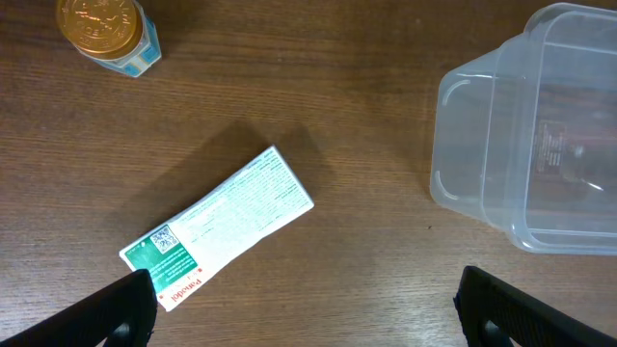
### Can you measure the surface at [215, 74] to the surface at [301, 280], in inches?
6.7 inches.

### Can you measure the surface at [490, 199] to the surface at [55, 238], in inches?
11.1 inches.

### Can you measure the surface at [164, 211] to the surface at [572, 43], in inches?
11.5 inches.

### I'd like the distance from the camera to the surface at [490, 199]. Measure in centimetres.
18.0 centimetres.

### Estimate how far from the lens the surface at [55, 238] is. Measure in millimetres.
212 millimetres.

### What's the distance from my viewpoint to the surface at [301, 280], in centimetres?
24.8 centimetres.

